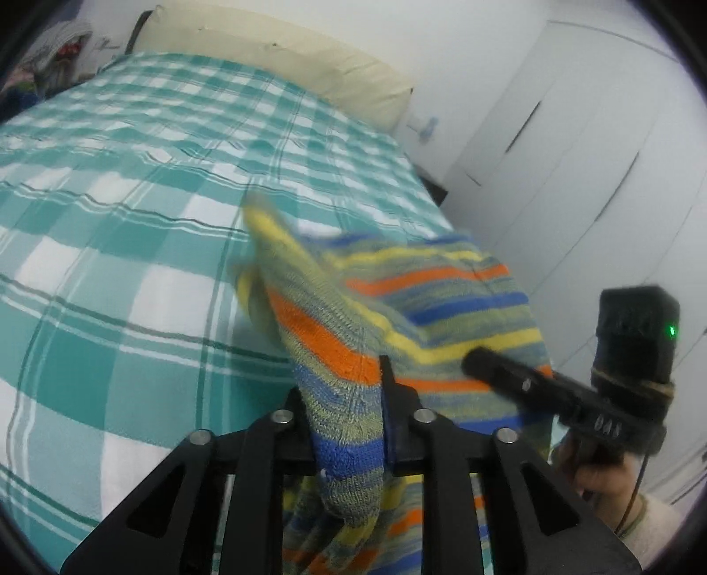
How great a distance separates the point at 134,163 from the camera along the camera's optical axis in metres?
0.28

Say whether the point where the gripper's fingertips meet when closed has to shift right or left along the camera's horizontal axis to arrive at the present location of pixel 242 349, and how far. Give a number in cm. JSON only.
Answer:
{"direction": "left", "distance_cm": 8.5}

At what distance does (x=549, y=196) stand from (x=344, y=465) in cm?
164.5

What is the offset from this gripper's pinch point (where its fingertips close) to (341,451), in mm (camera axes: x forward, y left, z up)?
(-58, 2, -14)

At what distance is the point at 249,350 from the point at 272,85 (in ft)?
4.00

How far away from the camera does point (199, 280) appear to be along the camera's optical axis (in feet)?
0.73

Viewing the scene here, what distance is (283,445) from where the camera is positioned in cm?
7.0

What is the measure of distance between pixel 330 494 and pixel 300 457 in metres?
0.02

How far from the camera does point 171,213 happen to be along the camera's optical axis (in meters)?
0.26

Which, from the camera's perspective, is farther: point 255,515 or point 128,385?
point 128,385

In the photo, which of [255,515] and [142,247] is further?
[142,247]

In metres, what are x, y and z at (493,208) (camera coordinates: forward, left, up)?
(1.523, -0.920, 0.537)

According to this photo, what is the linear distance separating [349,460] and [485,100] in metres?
2.12

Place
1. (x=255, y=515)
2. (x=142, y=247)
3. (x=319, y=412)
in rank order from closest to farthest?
(x=255, y=515) < (x=319, y=412) < (x=142, y=247)

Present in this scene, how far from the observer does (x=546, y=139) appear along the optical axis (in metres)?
1.16

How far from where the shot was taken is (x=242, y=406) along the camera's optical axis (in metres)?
0.17

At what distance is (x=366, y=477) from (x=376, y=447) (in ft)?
0.04

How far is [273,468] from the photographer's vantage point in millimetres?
57

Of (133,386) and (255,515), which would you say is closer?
(255,515)

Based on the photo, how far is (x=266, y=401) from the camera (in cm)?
17.9

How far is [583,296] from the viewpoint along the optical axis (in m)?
0.91

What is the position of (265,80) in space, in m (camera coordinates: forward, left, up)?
(0.904, 0.380, 0.943)

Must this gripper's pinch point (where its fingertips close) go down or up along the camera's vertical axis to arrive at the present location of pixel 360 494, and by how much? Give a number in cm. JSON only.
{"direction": "down", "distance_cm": 3.1}

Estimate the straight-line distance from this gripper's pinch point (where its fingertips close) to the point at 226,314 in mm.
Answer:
135

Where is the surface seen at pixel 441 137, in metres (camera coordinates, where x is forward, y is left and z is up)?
(1.552, -0.612, 1.039)

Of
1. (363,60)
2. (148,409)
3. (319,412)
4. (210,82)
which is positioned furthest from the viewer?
(363,60)

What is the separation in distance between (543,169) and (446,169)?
2.360 feet
